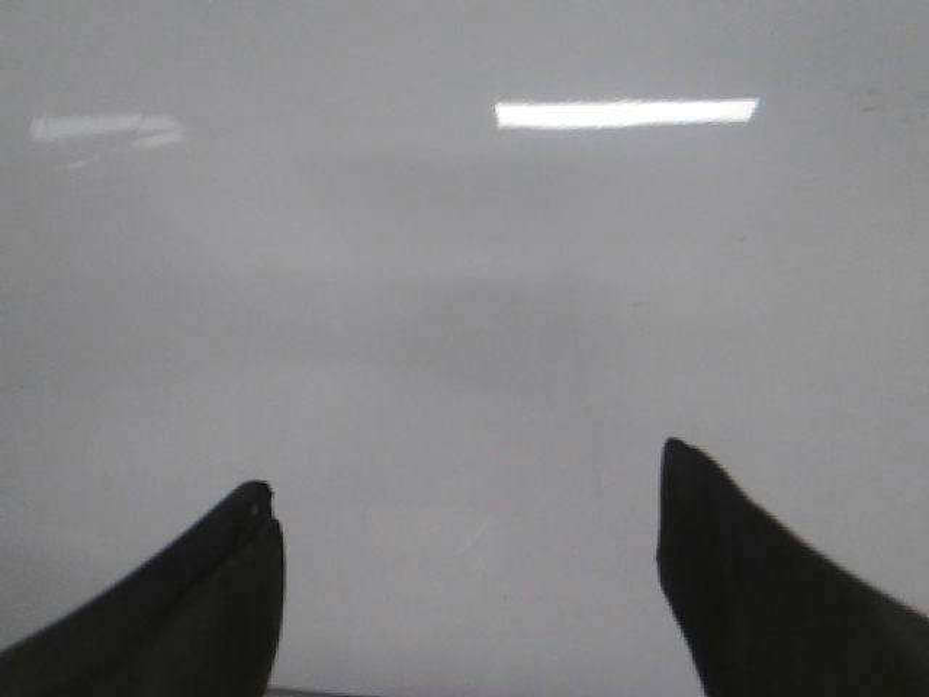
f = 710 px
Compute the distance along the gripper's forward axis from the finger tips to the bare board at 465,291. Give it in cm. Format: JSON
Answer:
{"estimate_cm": 23.7}
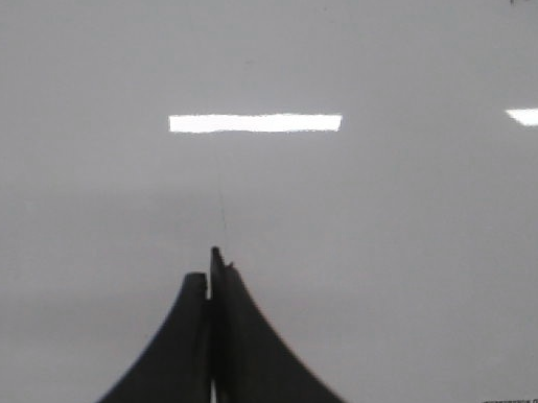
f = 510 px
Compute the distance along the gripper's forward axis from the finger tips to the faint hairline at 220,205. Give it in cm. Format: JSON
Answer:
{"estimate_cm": 17.4}
